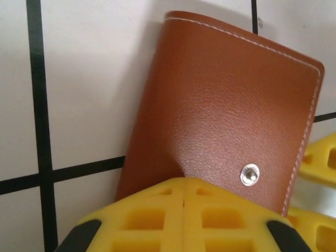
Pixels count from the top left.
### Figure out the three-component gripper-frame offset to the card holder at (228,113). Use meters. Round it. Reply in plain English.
0.02 m to the right, 0.02 m up and 0.02 m forward, gripper frame.

